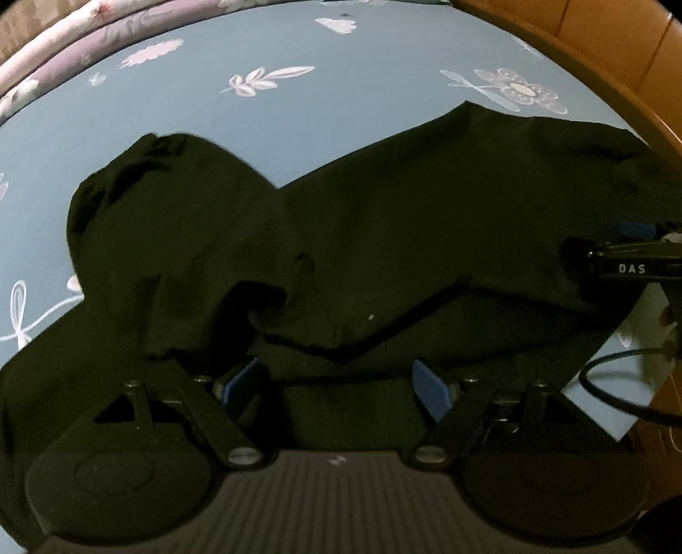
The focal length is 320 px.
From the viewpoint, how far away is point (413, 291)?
0.627 feet

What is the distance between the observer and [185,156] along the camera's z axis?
25.4cm

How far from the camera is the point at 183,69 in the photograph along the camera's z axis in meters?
0.379

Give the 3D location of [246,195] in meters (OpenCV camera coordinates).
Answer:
(-0.070, -0.070, 0.228)

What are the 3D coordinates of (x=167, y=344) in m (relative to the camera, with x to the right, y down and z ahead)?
(-0.103, 0.034, 0.170)

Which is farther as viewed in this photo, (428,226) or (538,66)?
(538,66)

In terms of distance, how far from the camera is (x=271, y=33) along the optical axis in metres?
0.448

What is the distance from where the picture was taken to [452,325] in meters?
0.185

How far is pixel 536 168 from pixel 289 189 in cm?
24.0

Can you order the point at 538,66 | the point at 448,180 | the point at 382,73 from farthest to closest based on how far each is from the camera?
1. the point at 538,66
2. the point at 382,73
3. the point at 448,180

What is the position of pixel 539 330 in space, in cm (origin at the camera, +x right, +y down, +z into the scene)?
(13.7, 3.0, 18.4)

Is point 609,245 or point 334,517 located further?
point 609,245

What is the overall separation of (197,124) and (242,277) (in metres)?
0.226

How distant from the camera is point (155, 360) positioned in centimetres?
16.8

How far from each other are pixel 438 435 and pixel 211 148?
0.285 metres

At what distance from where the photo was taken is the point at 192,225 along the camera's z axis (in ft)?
0.708

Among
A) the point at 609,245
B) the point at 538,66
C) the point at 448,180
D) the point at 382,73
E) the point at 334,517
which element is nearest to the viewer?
the point at 334,517

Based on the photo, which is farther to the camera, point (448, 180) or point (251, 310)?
point (448, 180)

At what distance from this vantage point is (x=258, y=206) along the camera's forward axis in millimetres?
220

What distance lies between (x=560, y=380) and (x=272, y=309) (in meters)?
0.197

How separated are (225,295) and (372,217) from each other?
0.371 feet

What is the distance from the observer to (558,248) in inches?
8.46

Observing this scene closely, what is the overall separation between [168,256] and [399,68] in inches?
15.45
